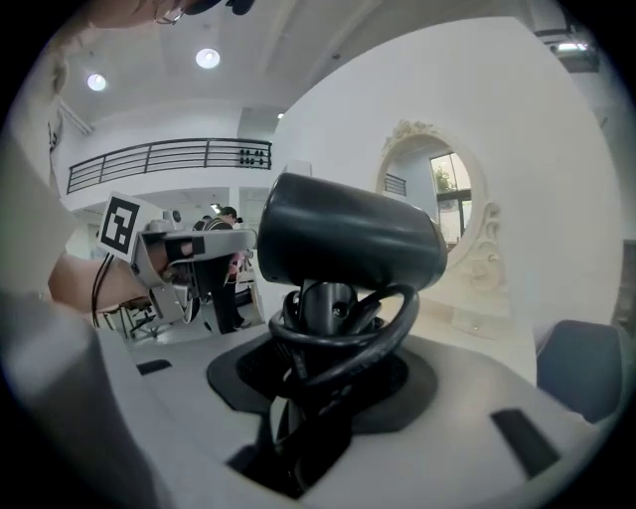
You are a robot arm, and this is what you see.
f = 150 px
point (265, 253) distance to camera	0.083 m
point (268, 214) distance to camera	0.078 m
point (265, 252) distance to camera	0.082 m
